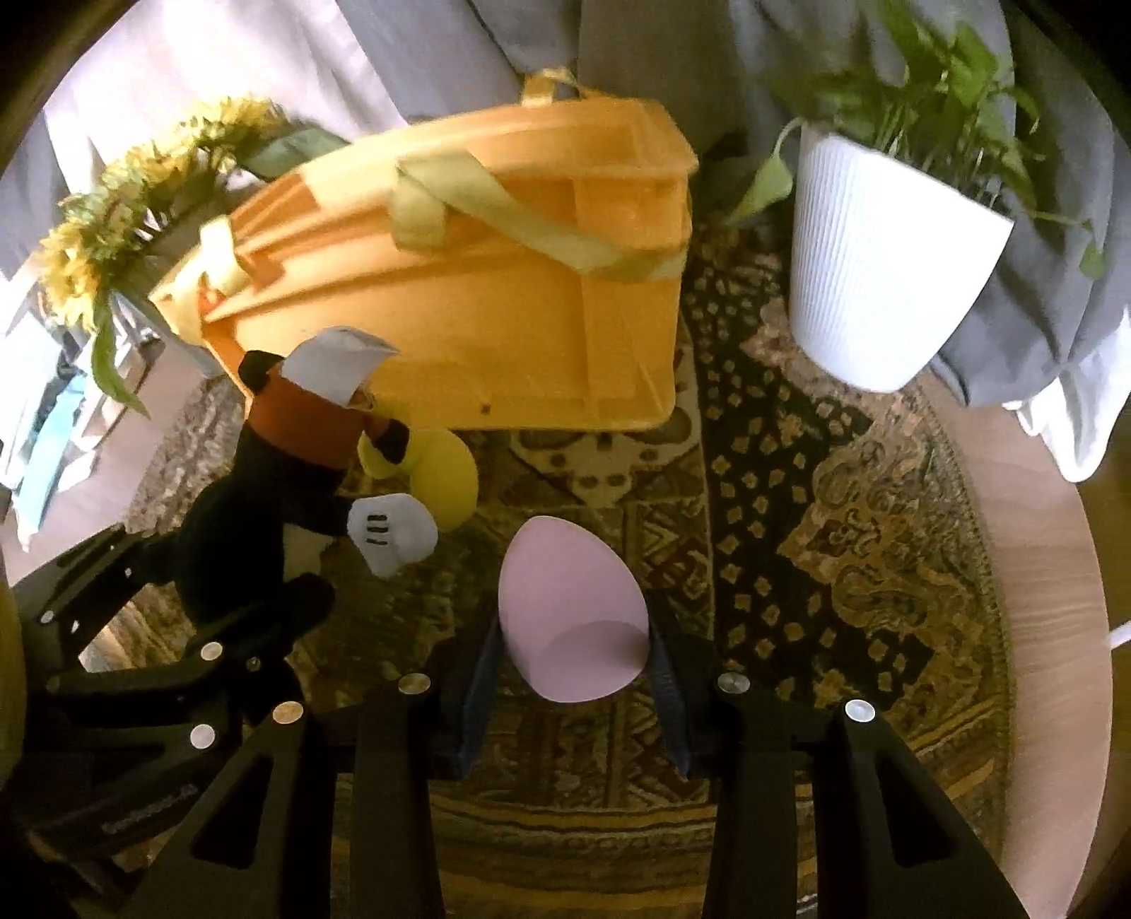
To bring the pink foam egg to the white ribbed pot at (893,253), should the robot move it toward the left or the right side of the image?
right
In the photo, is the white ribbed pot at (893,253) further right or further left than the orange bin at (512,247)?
right
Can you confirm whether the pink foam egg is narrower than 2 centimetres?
no
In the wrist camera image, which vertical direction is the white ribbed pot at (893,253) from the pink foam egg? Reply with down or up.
up
